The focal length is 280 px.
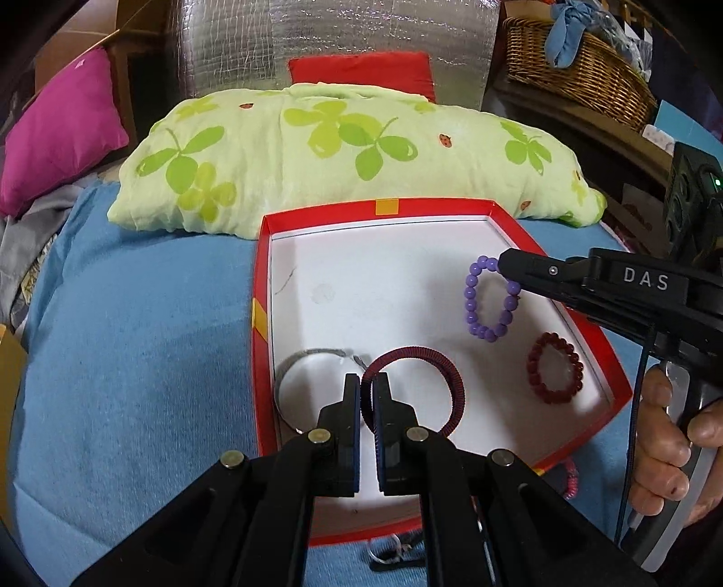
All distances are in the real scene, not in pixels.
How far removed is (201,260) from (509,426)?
1.015 ft

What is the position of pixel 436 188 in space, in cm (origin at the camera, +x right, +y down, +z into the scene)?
(8.7, -14.1, 29.1)

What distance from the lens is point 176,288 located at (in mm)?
224

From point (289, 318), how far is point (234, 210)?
14.2 cm

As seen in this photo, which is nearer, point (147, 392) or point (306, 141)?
point (147, 392)

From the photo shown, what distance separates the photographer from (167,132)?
0.742ft

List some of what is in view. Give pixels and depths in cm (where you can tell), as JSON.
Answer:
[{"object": "wicker basket", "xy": [578, 67]}, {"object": "thin silver bangle", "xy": [289, 375]}, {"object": "magenta cushion", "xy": [59, 131]}, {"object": "purple bead bracelet", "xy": [478, 316]}, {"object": "blanket", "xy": [135, 339], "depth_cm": 18.3}, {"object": "green clover-print pillow", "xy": [343, 149], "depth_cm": 26.1}]

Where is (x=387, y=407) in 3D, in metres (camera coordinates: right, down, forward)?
(0.009, 0.033, 0.091)

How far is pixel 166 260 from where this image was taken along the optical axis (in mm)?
250

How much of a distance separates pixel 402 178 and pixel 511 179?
0.148m

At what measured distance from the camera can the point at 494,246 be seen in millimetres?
273

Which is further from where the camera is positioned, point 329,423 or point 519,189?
point 519,189

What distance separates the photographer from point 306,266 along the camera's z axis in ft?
0.785

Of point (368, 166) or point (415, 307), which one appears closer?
point (415, 307)

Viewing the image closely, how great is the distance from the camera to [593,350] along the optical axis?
18.1 cm

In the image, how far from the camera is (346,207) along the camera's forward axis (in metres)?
0.266

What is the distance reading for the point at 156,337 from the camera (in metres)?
0.186

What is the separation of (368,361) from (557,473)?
0.525 feet
